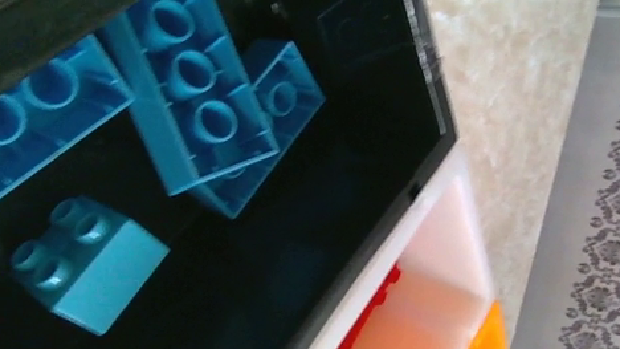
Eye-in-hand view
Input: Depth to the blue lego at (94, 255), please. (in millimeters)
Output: 149 millimeters
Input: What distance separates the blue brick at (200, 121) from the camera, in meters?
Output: 0.158 meters
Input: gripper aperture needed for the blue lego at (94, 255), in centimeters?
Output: 3.4 centimeters
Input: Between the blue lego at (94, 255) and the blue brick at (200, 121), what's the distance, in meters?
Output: 0.049 meters
